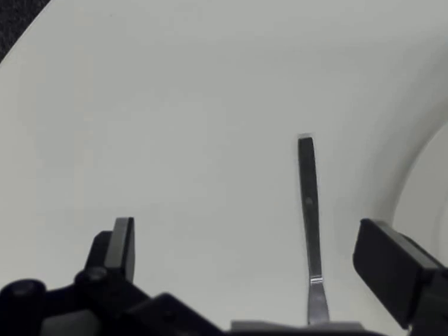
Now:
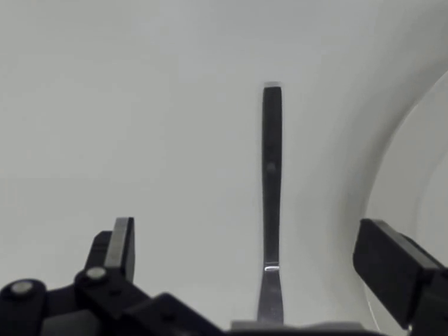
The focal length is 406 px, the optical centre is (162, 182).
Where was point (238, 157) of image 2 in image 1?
[280, 195]
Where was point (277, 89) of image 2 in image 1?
[309, 139]
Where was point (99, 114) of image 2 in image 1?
[167, 173]
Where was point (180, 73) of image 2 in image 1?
[227, 134]
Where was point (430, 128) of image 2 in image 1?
[443, 159]
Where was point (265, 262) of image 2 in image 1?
[310, 276]
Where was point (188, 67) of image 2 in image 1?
[233, 129]
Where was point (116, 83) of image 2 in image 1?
[177, 148]
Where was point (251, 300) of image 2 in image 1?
[302, 307]
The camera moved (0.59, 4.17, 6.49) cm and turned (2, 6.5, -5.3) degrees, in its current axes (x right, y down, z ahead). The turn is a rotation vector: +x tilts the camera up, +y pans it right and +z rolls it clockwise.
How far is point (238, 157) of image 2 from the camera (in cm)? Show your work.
In image 1: (280, 195)
Lens distortion: small
Without the rotation = (280, 195) rotated by (-2, -6.5, 5.3) degrees = (229, 217)
Shift in y = 217 - 157 = 60 px
Pixels from centre = 217 - 182 = 35 px
Depth = (focal length × move down - pixels from centre × move ahead) / shift = (406 × 4.17 - 35 × 6.49) / 60 = (1693.02 - 227.15) / 60 = 1465.87 / 60 = 24.4 cm
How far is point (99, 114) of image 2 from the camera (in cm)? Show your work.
In image 1: (167, 173)
Lens distortion: small
Without the rotation = (167, 173) rotated by (-2, -6.5, 5.3) degrees = (121, 186)
Shift in y = 186 - 114 = 72 px
Pixels from centre = 186 - 182 = 4 px
Depth = (focal length × move down - pixels from centre × move ahead) / shift = (406 × 4.17 - 4 × 6.49) / 72 = (1693.02 - 25.96) / 72 = 1667.06 / 72 = 23.2 cm
